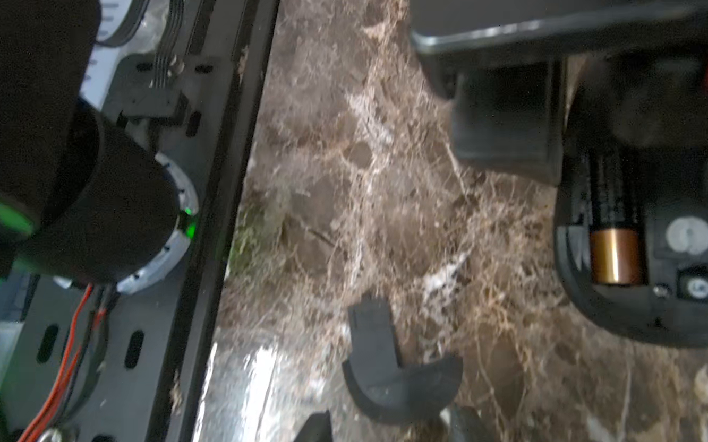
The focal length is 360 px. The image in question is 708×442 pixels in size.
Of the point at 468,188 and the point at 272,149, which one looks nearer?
the point at 468,188

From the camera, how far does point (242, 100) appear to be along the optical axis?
0.724ft

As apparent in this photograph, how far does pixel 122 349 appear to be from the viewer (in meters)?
0.170

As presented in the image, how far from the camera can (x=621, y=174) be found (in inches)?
3.93

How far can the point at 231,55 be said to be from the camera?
228 millimetres

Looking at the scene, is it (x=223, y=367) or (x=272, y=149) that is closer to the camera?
(x=223, y=367)

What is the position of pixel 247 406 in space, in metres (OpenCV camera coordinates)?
(-0.047, 0.079, 0.167)

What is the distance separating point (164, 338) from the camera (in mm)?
170

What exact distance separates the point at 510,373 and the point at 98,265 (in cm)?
18.1

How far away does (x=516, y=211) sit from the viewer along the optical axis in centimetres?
18.2

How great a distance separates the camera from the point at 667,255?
0.092 metres

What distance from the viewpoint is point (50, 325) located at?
177 millimetres

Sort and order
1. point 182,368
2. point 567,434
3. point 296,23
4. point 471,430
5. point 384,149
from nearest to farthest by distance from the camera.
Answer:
point 471,430 → point 567,434 → point 182,368 → point 384,149 → point 296,23

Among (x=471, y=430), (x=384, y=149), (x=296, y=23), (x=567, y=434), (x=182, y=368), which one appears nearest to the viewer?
(x=471, y=430)

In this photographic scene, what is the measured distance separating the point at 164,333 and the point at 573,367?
187mm

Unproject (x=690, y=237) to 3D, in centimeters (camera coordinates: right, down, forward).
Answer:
(9.3, 0.4, 8.9)

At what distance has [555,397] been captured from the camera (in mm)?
152

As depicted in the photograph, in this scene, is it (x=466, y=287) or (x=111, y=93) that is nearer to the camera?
(x=466, y=287)

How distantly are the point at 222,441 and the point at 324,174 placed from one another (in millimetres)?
128

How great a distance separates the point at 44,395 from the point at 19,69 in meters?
0.139

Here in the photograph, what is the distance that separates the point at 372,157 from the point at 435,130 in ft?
0.131

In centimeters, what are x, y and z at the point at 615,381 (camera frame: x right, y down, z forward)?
(12.0, 6.9, 15.0)

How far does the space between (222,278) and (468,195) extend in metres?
0.135
